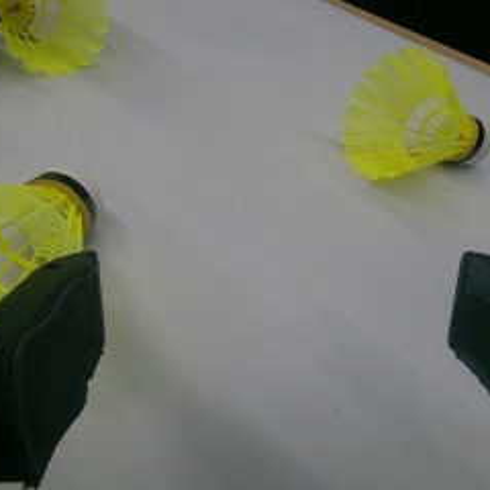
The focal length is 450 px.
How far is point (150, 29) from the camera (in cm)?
31.7
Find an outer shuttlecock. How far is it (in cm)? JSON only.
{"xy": [411, 129], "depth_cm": 24.9}
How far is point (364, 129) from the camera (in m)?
0.246
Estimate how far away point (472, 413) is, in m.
0.148
